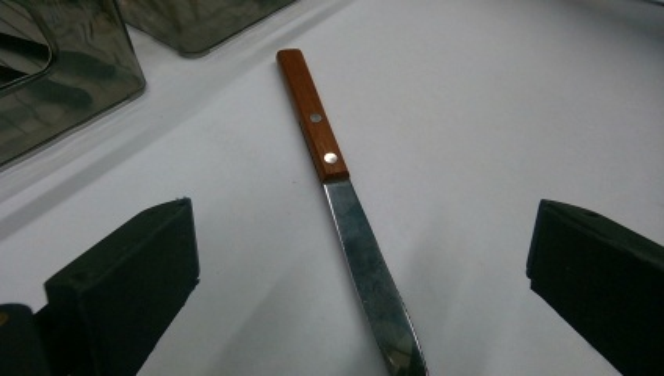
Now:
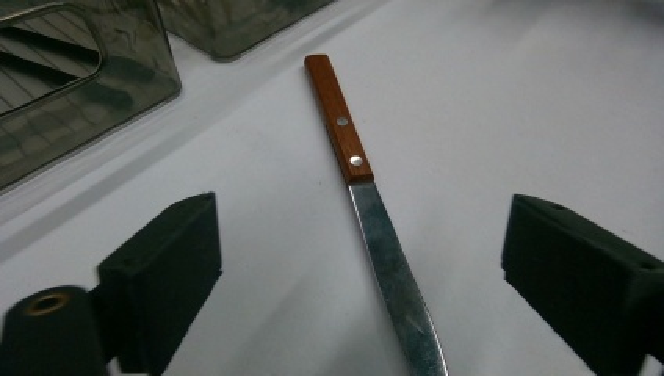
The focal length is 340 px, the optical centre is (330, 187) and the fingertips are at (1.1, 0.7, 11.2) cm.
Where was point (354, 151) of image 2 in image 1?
[328, 148]
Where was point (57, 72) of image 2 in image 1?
[6, 70]
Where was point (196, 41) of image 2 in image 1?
[161, 36]
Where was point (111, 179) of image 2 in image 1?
[69, 184]
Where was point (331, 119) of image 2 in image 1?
[304, 116]
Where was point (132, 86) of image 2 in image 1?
[90, 84]
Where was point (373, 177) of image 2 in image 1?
[348, 175]
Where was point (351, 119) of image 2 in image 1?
[325, 116]
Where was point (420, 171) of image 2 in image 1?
[397, 167]
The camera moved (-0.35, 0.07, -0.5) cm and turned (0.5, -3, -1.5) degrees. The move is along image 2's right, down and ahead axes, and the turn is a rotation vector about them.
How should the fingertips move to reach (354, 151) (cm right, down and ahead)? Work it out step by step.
Match in image 1: (328, 148)
Lens distortion: small
With the camera's turn undone = (328, 148) rotated by (-0.5, 3, 1.5) degrees = (347, 151)
Shift in x = 347 - 354 = -7 px, too small to triangulate
Depth by eye ≈ 16.5 cm
Right of the camera = (x - centre x) · depth / focal length = (354 - 330) · 16.5 / 340 = 1.2 cm
Down from the camera = (y - centre y) · depth / focal length = (151 - 187) · 16.5 / 340 = -1.7 cm
Offset = (right, down, depth) - fingertips = (1.2, -1.7, 16.5) - (1.1, 0.7, 11.2) = (0.1, -2.4, 5.3) cm
Is that point where the fingertips would close? no
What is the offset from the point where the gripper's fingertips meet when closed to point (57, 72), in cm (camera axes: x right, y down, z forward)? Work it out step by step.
Match in image 1: (6, 70)
Lens distortion: small, but the parallax is too slight for a reliable depth
Depth by eye ≈ 18.4 cm
Right of the camera ≈ -15.0 cm
Down from the camera ≈ -6.3 cm
Offset = (right, down, depth) - fingertips = (-15.0, -6.3, 18.4) - (1.1, 0.7, 11.2) = (-16.1, -7.0, 7.2) cm
Is that point where the fingertips would close? no
